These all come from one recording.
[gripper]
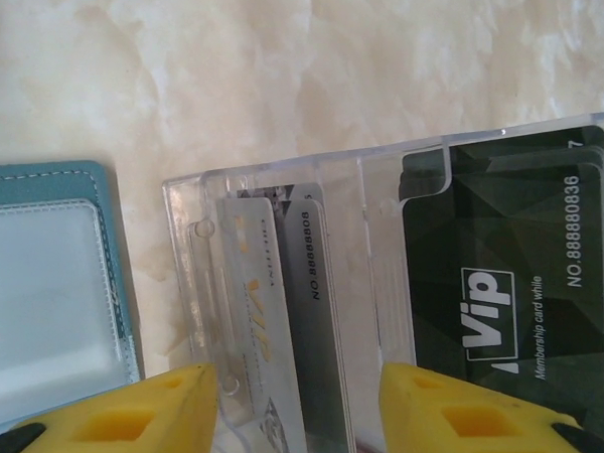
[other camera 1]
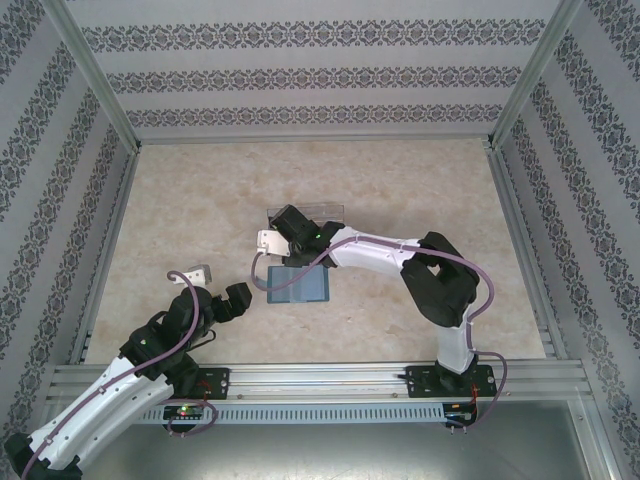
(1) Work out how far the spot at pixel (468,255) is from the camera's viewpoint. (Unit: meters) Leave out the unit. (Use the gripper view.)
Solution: 0.112
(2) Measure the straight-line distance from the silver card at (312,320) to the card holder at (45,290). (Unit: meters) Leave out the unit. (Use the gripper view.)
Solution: 0.078
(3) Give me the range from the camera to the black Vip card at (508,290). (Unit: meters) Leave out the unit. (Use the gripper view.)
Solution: 0.106
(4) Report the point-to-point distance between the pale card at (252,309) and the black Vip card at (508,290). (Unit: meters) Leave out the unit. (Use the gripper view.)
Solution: 0.072
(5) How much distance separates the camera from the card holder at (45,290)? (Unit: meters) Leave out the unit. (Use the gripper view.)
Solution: 0.114
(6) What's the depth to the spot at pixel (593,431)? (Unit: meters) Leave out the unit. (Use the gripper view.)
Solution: 0.097
